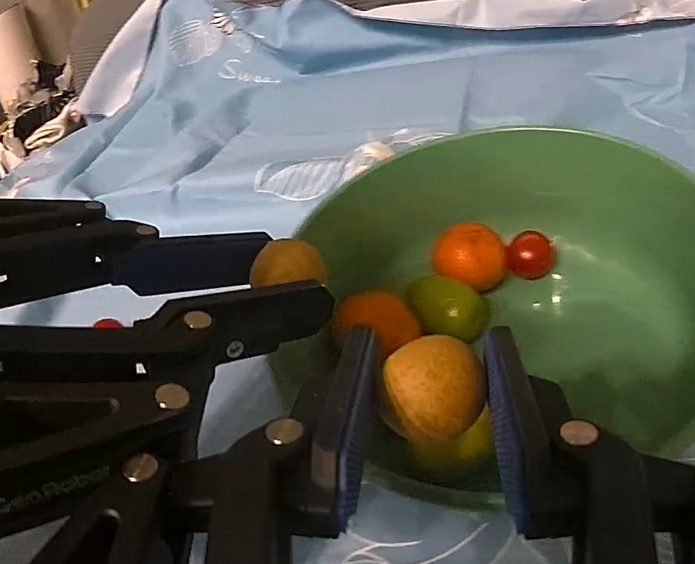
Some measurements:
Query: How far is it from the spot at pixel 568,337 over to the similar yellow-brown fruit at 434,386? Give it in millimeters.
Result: 159 millimeters
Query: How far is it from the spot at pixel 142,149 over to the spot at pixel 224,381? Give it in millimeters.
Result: 384 millimeters
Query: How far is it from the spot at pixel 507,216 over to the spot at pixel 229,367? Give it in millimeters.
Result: 186 millimeters
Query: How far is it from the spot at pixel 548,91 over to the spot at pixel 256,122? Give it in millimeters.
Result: 303 millimeters
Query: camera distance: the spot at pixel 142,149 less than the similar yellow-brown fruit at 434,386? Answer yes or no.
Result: No
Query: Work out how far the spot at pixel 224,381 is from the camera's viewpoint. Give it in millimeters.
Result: 273 millimeters
